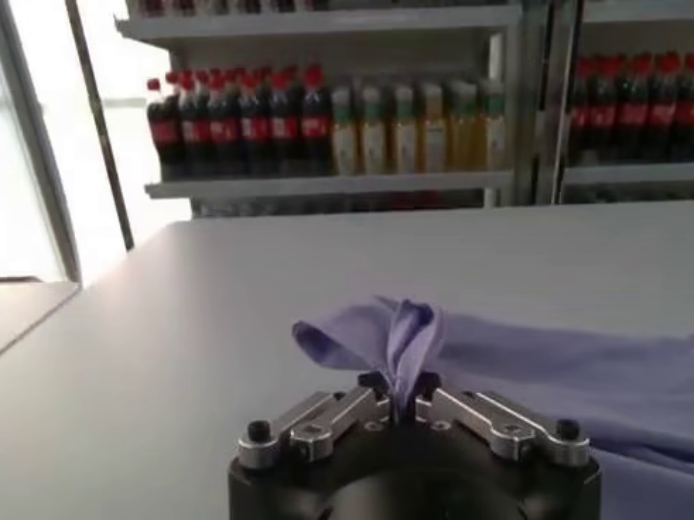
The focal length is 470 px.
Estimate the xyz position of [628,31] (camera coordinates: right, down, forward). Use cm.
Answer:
(80.8, -65.5, 130.0)

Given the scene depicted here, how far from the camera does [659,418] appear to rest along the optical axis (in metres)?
0.25

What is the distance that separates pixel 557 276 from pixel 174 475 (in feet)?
1.15

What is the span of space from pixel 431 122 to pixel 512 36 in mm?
307

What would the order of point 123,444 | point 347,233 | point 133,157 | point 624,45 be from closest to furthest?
point 123,444
point 347,233
point 624,45
point 133,157

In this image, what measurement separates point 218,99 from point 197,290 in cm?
78.5

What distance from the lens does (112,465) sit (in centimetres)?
25.2

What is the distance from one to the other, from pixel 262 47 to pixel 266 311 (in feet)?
3.78

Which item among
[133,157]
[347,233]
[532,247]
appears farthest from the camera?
[133,157]

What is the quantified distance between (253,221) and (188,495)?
16.34 inches

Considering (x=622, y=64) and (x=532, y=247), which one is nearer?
(x=532, y=247)

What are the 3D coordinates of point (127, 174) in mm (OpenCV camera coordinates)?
(-763, -298, 1666)

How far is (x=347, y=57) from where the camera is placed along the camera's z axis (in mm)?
1349

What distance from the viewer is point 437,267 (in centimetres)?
45.4

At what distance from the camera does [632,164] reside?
1099 millimetres

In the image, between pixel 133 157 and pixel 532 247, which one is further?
pixel 133 157

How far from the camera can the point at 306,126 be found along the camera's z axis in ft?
3.63

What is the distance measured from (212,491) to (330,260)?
28.1 centimetres

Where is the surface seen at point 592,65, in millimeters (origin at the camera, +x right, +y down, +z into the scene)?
(596, -470, 1101)

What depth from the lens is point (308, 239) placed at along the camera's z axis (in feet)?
1.78

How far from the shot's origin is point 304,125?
3.630 feet

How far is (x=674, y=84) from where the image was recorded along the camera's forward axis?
104.8cm

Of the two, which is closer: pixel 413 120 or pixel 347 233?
pixel 347 233
